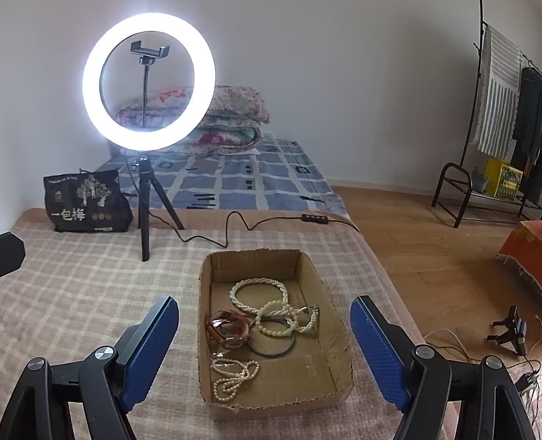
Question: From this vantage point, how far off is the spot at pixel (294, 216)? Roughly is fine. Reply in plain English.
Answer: The depth is 68 cm.

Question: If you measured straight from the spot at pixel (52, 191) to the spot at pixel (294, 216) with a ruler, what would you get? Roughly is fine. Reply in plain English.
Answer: My estimate is 63 cm.

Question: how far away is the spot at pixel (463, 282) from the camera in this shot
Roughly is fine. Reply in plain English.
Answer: Around 97 cm.

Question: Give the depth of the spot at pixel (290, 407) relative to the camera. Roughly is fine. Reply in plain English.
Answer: I'd estimate 22 cm.

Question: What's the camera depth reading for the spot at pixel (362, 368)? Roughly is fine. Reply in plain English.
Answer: 31 cm or so.

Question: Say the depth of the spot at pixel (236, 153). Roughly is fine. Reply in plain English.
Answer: The camera is 121 cm from the spot at pixel (236, 153).

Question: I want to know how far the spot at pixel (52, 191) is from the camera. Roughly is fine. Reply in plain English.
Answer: The spot at pixel (52, 191) sits about 48 cm away.

